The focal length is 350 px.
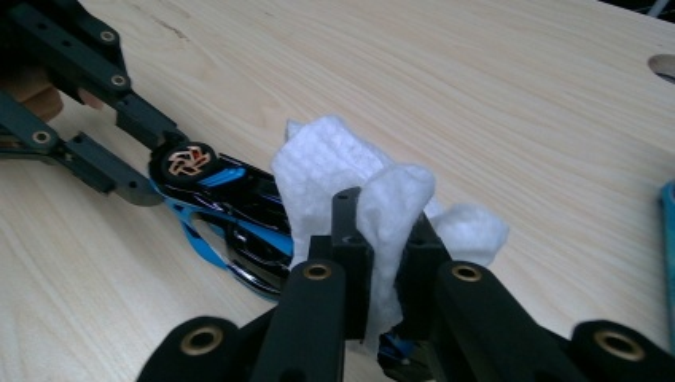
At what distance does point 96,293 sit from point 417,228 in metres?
0.17

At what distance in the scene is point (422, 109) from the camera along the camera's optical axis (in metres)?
0.26

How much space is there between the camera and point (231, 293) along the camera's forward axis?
6.81 inches

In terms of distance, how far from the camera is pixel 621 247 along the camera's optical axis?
189 mm

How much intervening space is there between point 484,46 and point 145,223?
30.5cm

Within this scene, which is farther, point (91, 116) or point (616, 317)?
point (91, 116)

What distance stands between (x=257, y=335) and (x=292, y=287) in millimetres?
10

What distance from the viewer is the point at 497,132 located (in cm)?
24.2

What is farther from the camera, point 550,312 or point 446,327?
point 550,312

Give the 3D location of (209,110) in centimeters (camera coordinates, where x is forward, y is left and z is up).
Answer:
(25.6, 9.5, 6.0)

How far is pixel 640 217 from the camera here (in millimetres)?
200

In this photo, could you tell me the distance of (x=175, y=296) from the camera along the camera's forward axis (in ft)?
0.56

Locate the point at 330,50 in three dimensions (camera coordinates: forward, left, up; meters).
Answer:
(0.305, 0.006, 0.124)

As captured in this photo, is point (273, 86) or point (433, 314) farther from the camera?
point (273, 86)

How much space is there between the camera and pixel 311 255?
82 millimetres

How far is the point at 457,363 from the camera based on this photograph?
0.06 meters

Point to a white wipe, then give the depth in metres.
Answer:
(343,174), 0.112 metres

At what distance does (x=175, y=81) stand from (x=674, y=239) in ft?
1.12
